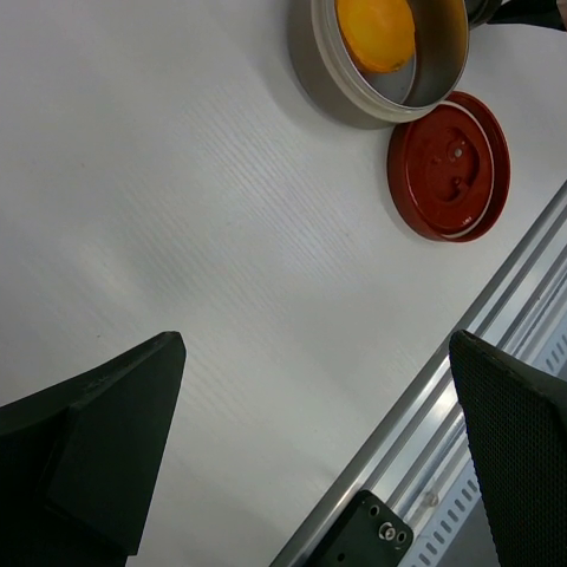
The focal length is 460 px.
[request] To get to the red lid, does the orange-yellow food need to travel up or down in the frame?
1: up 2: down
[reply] 2: down
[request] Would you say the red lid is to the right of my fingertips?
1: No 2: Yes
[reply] 2: Yes
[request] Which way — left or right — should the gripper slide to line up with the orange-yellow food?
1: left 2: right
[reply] 2: right
